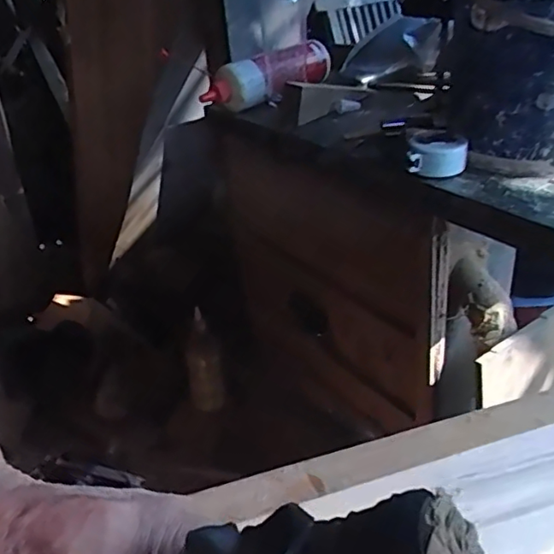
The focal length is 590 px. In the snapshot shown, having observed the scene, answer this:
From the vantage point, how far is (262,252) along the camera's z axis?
1.210 meters

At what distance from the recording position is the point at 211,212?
1.380 metres

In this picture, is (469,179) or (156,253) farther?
(156,253)

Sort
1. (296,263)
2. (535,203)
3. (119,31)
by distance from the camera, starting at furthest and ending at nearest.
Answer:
(119,31) > (296,263) > (535,203)

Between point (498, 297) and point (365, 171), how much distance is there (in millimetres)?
315

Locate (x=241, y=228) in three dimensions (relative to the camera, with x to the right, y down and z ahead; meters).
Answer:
(-0.078, -0.106, 1.293)

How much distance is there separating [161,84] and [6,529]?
4.565 feet

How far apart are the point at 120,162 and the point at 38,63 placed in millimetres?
1003

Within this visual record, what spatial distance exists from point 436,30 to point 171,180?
32.38 inches

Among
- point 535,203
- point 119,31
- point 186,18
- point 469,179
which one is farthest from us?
point 119,31

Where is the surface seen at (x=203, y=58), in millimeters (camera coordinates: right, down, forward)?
(-162, -484, 1301)

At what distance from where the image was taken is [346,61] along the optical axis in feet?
3.202

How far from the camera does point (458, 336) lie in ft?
2.962

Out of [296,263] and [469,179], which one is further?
[296,263]

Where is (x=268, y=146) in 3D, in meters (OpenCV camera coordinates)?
(-0.012, -0.181, 0.812)

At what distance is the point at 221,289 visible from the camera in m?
1.459

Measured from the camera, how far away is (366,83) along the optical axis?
876 mm

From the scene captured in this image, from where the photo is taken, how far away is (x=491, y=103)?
21.32 inches

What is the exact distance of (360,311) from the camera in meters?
0.972

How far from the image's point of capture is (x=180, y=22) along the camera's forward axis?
131.2 centimetres

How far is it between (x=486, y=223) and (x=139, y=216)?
1.237 metres

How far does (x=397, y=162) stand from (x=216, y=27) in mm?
794

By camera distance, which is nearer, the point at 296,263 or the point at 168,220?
the point at 296,263
